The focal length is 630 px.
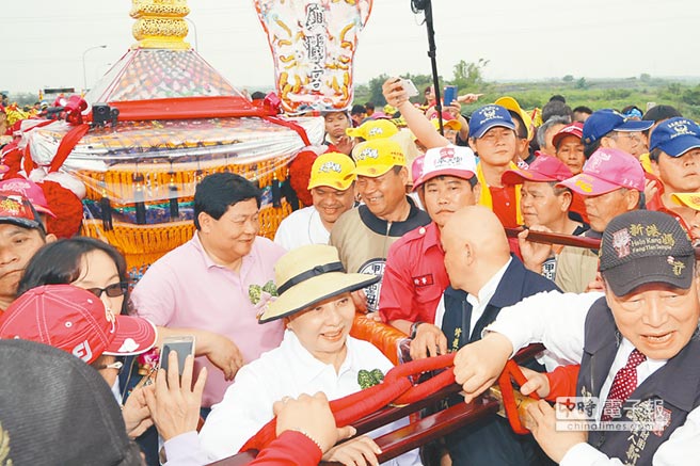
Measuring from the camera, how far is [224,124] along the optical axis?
3.57 m

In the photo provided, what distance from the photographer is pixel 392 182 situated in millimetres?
3201

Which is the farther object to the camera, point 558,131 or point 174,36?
point 558,131

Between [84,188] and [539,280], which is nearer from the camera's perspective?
[539,280]

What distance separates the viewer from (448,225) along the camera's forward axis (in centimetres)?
213

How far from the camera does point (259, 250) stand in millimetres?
2951

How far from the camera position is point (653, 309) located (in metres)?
1.40

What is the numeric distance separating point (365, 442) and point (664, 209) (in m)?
2.42

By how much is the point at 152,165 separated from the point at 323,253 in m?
1.49

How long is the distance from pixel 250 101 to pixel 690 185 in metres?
2.53

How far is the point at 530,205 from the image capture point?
3.05 m

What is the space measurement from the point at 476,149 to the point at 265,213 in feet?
4.35

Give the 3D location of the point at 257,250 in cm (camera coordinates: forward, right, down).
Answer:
(295, -43, 8)

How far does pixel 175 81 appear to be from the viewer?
3.53 meters

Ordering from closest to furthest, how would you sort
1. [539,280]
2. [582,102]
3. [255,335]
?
[539,280], [255,335], [582,102]

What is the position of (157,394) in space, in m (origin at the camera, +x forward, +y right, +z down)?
(1.58, -0.48, 0.41)

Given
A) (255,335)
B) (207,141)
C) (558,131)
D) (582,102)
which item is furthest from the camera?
(582,102)

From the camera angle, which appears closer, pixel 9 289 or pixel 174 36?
pixel 9 289

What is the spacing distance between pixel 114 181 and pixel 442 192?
162 cm

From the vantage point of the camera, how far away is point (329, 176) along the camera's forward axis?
3.50 metres

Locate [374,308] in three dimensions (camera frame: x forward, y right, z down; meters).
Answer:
(3.14, 0.12, 0.38)

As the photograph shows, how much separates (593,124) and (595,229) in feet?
5.62

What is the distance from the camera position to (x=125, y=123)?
133 inches
